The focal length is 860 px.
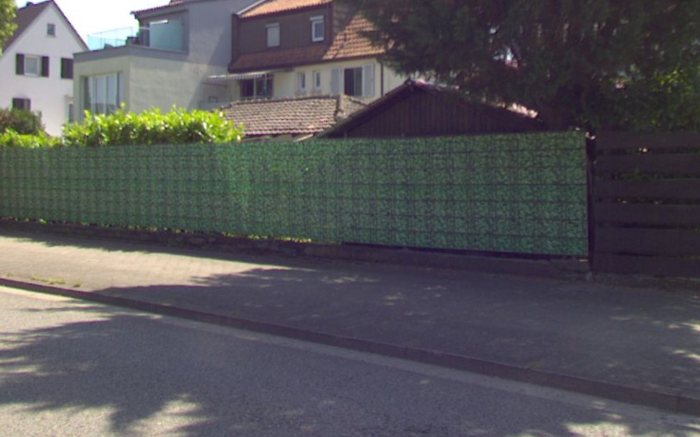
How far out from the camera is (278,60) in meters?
40.7

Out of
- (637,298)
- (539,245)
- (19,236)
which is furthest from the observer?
(19,236)

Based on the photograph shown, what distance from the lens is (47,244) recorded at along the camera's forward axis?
576 inches

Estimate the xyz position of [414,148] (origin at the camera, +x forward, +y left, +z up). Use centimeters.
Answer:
(1124, -83, 90)

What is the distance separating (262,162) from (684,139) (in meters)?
6.10

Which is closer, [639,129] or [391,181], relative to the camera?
[639,129]

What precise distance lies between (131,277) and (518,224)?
185 inches

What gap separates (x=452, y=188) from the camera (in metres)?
10.9

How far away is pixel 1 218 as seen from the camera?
17.6 meters

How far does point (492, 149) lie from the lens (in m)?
10.6

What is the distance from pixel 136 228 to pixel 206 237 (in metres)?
1.59

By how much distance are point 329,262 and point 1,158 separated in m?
8.92

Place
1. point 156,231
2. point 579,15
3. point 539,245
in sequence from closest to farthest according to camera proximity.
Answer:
point 579,15 < point 539,245 < point 156,231

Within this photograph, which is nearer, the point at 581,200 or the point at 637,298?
the point at 637,298

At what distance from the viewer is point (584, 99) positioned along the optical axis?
10.1m

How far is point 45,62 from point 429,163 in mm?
47878

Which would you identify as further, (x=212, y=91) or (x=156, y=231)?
(x=212, y=91)

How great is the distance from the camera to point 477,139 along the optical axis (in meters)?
10.6

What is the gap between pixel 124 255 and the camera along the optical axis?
12.9 metres

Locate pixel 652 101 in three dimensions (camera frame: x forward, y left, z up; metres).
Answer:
(9.95, -3.44, 1.31)

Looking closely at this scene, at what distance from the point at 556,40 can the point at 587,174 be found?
1.79 metres

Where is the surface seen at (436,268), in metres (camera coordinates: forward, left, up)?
(11.01, -1.08, -0.60)

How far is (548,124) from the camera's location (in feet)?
37.3
